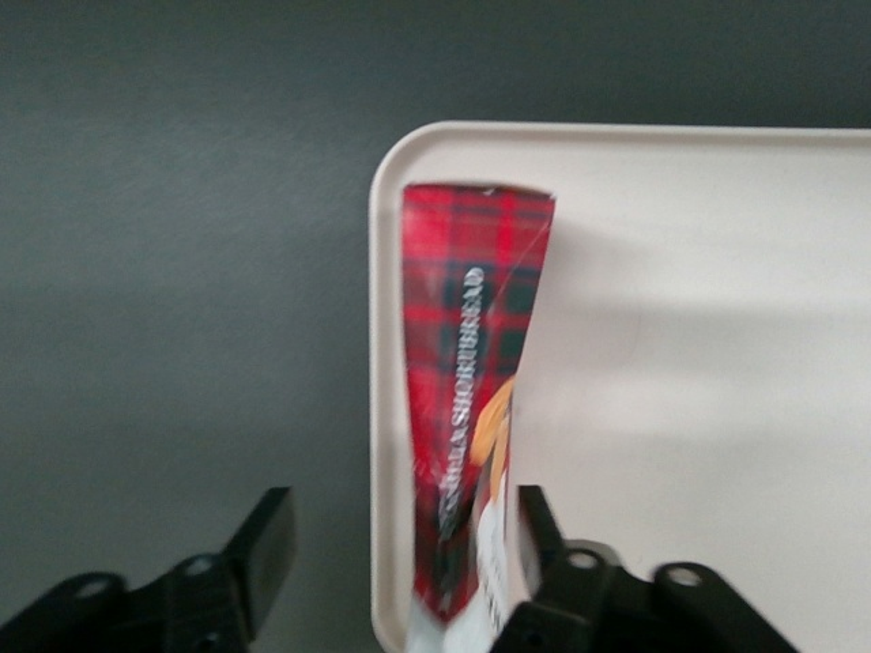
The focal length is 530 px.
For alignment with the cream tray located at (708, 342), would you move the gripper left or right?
To line up with the cream tray located at (708, 342), the gripper must shift right.

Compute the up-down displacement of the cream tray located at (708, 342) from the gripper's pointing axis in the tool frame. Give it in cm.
Measured in the wrist cam image, the cream tray located at (708, 342)'s vertical distance from the end effector's aim line is 3.5 cm up.

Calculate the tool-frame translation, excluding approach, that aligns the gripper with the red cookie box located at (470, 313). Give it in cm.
Depth aside, aligning with the red cookie box located at (470, 313) needs a move of 2.0 cm to the right and 6.1 cm up.

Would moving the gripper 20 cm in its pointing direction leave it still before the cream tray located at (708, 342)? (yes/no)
no

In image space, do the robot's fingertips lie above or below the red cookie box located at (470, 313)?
In the camera image, the robot's fingertips are below the red cookie box located at (470, 313).

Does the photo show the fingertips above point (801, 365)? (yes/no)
No.

